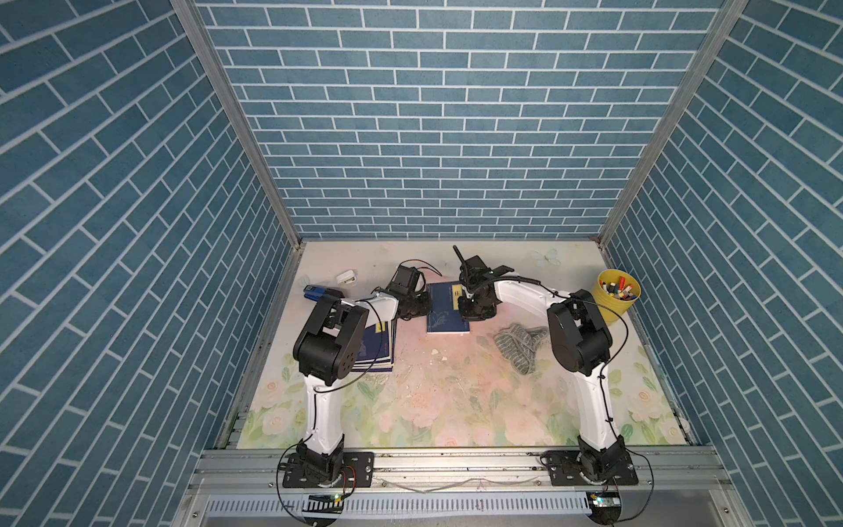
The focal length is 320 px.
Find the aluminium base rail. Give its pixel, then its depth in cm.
(241, 472), 76.2 cm
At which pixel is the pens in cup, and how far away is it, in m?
(619, 290), 0.960 m
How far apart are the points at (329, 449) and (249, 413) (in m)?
0.345
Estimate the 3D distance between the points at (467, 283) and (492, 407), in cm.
33.0
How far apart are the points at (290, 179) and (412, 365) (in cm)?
71.9
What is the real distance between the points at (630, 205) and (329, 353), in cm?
108.8
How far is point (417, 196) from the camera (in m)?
1.117
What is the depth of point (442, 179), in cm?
106.4
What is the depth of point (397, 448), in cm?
79.1
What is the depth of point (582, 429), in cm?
66.2
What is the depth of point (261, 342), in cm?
101.5
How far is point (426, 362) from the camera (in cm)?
92.3
